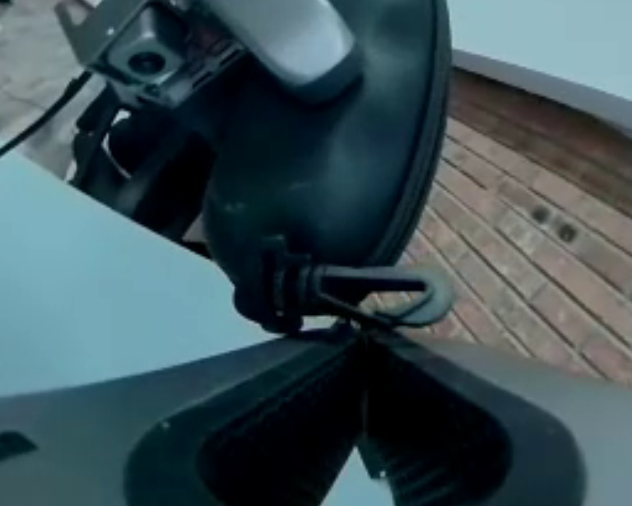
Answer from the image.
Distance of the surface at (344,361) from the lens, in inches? roughly 4.2 inches
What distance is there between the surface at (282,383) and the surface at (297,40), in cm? roughly 8.6 centimeters
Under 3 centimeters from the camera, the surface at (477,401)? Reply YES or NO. NO
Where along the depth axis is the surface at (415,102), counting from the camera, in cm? roughly 9.7 centimeters
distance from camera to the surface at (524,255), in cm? roughly 65.8 centimeters
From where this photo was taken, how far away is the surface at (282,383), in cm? roughly 8.6 centimeters
